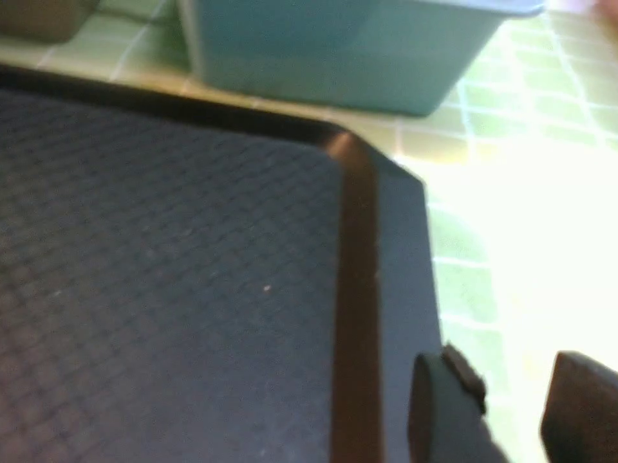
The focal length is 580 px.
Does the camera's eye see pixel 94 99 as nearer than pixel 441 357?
No

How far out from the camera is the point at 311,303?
250 millimetres

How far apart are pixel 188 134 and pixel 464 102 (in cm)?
19.1

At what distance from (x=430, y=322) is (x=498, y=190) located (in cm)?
13.4

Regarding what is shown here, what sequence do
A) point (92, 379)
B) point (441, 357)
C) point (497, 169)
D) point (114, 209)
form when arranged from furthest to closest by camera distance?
point (497, 169) → point (114, 209) → point (92, 379) → point (441, 357)

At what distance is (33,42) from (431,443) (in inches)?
14.50

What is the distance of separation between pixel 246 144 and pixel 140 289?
0.118 meters

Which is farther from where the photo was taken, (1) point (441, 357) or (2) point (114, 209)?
(2) point (114, 209)

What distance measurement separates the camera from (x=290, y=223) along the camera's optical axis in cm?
28.4

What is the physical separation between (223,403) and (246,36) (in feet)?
0.675

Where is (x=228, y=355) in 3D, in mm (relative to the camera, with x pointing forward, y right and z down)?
(224, -31, 48)

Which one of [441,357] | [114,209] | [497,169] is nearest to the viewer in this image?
[441,357]

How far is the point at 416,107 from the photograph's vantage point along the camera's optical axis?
14.69 inches

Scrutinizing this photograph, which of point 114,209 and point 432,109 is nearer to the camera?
point 114,209

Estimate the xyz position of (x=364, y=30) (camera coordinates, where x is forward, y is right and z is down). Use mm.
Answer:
(321, 30, -109)

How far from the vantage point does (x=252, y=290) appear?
24.9cm

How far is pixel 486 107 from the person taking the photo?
15.79 inches

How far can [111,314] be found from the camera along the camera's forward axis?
228 millimetres

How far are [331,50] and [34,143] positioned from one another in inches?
6.63

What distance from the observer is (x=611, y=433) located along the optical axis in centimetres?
10.4

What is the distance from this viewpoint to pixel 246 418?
0.206 meters

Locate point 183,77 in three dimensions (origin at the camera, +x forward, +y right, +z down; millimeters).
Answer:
(365, -79, -97)

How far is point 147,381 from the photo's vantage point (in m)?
0.210
